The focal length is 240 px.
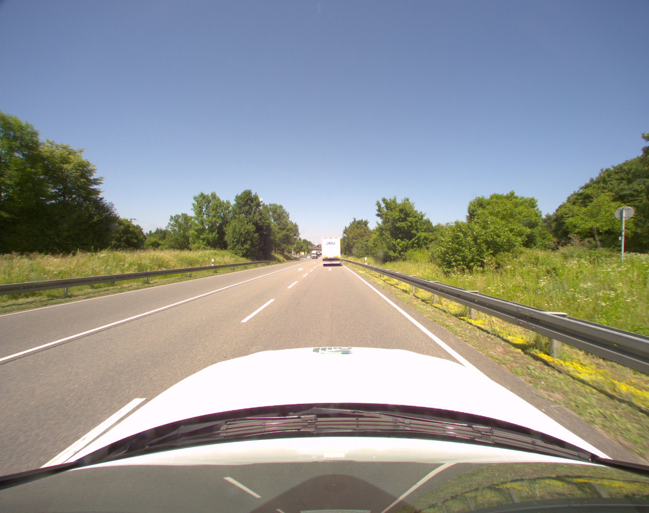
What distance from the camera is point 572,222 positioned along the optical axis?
45.3 feet

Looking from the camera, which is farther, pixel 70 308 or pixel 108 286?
pixel 108 286

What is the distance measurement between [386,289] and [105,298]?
11.0 meters

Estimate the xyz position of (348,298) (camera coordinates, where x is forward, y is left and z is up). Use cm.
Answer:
(853, -68, -150)

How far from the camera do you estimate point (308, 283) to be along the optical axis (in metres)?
13.1

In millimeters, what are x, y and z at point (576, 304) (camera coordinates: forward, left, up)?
(5436, -5534, -1084)

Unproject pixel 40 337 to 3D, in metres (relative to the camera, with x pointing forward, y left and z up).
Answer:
(4.77, 5.67, -1.59)

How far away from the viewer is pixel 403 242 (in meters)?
24.6

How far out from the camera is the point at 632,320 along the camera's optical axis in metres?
3.99

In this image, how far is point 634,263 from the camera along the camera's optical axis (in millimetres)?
8471

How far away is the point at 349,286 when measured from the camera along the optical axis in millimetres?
11509

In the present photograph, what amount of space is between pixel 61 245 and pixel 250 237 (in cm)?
2245

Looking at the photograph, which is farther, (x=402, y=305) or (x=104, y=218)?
(x=104, y=218)

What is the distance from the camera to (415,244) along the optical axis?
25162mm

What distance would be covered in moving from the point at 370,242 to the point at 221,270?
86.8 ft

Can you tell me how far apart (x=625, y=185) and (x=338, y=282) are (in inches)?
2047

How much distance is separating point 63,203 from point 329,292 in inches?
1095

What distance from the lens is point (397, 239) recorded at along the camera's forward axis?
2594cm

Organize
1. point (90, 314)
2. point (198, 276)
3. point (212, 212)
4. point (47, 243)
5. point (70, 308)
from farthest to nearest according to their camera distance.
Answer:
point (212, 212), point (47, 243), point (198, 276), point (70, 308), point (90, 314)

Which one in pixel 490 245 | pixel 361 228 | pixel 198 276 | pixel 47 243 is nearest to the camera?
pixel 490 245

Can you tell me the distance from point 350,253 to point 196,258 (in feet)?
189

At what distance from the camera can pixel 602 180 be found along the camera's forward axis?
4262cm

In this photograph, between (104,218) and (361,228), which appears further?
(361,228)
